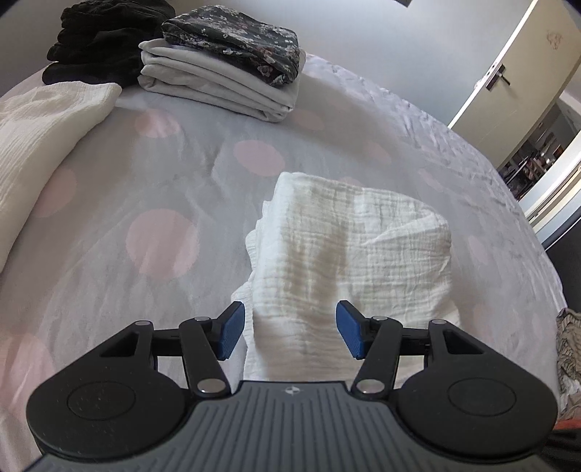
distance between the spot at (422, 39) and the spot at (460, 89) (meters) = 0.49
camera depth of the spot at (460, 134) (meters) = 1.75
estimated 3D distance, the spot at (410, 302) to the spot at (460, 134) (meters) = 2.18
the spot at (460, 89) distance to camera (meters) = 1.52
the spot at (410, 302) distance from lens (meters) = 0.22
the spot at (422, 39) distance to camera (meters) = 1.33
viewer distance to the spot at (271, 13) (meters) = 1.31
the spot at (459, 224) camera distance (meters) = 0.48
